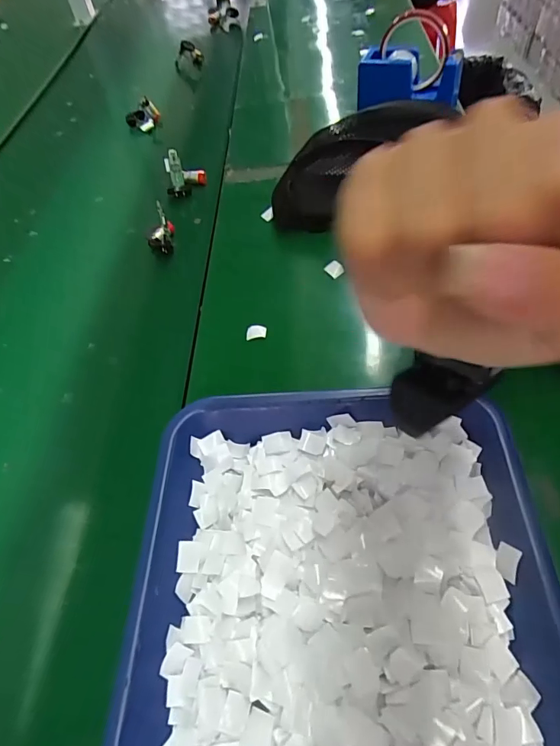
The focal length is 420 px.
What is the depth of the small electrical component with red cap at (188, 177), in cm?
56.9
